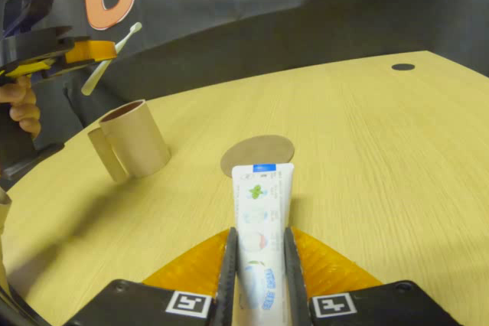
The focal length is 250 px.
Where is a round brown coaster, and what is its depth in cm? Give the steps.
Location: (268, 148)
Endpoints: (221, 161), (292, 144)
Span in pixels = sqrt((292 - 221)^2 + (161 - 144)^2) = 73 px
True span: about 9.2 cm
Depth = focal length * true span / span in pixels = 250 * 9.2 / 73 = 31.5 cm
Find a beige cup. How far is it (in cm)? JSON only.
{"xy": [126, 139], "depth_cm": 28.6}
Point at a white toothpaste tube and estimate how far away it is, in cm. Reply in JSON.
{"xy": [262, 181], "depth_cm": 14.4}
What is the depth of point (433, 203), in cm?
15.4
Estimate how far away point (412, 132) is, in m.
0.251
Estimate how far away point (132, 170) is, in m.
0.307
